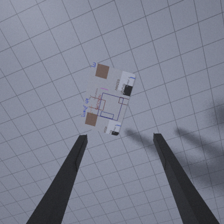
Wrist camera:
Q: Out of the point at column 38, row 130 and the point at column 84, row 77, which one is the farther away?
A: The point at column 38, row 130.
Q: Checking: how far is the point at column 19, row 172 from my camera right now? Roughly is fine.
A: About 25 cm.
Q: For the point at column 99, row 134 and the point at column 160, row 64, which is farther from the camera?
A: The point at column 99, row 134.
Q: How far is the card located at column 106, row 98 located from the point at column 160, row 64? Roughly is fine.
A: About 8 cm.
Q: Between the card located at column 106, row 98 and the point at column 114, row 176, what's closest to the camera?
A: The card located at column 106, row 98.
Q: Straight-line distance, the point at column 99, row 134 to the point at column 84, row 77? Roughly is fine.
A: About 8 cm.
Q: Range to the point at column 194, row 138? Roughly is fine.
A: About 21 cm.
Q: The point at column 114, row 176 is how far from the point at column 194, row 138? Roughly is fine.
A: About 13 cm.
